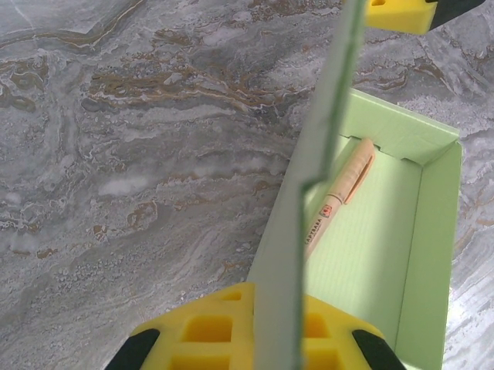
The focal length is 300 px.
Aligning the TCP with the paper box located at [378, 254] requires a shift to the right.
In the gripper's forward direction, the gap from the tips to the paper box measures 99 mm.
The camera is separated from the pen by 209 mm.
Horizontally, the pen is offset from the gripper to the right.
